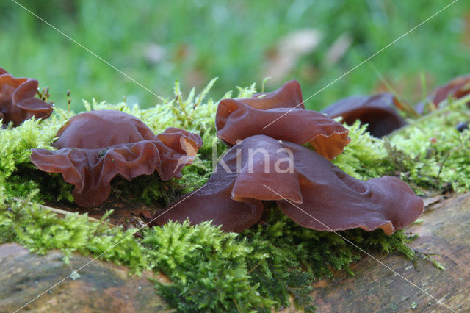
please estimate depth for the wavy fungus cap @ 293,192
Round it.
Roughly 19 cm
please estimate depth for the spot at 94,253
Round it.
Roughly 18 cm
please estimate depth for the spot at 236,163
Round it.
Roughly 21 cm
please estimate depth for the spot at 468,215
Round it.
Roughly 23 cm
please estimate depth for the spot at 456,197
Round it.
Roughly 24 cm
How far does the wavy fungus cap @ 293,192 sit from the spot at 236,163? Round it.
Roughly 3 cm
